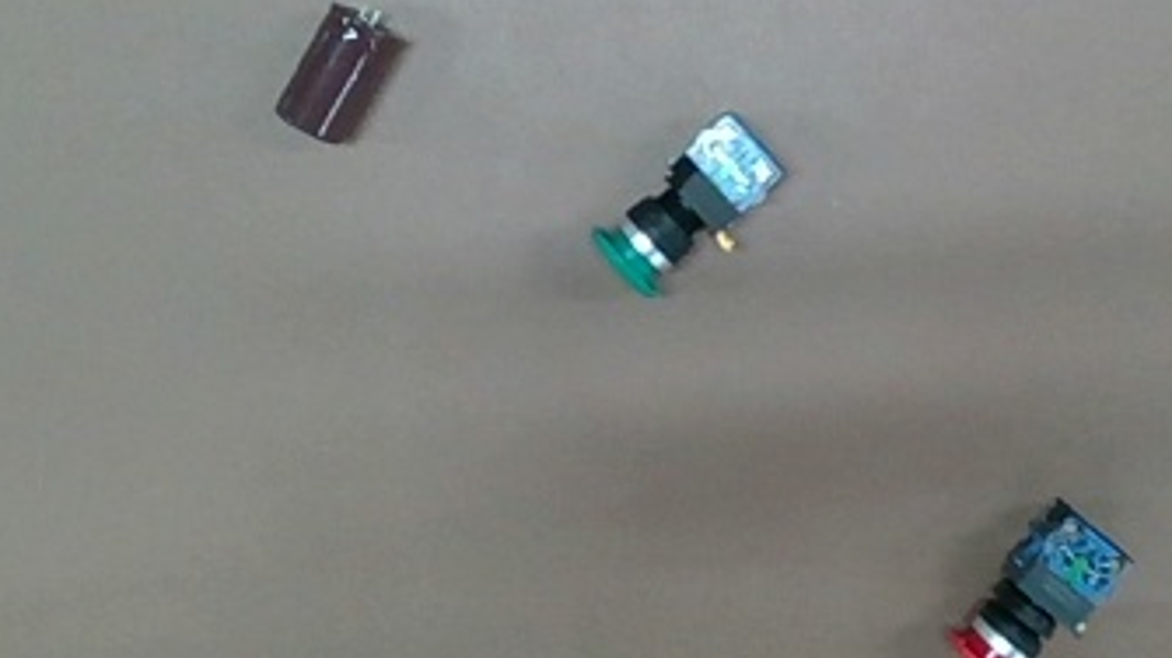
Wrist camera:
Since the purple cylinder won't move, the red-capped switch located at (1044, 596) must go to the left in the image to meet it.
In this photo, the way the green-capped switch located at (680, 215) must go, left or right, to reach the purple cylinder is left.
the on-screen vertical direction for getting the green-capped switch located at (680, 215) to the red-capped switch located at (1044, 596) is down
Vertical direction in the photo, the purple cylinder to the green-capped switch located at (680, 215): down.
